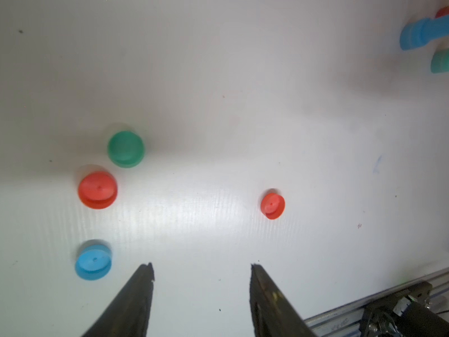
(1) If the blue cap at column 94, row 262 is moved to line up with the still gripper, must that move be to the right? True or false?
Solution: true
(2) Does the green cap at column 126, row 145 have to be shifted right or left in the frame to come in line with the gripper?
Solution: right
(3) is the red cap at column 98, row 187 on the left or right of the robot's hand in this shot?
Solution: left
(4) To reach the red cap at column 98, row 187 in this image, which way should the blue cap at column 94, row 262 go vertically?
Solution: up
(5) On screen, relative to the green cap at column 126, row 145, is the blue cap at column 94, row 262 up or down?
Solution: down
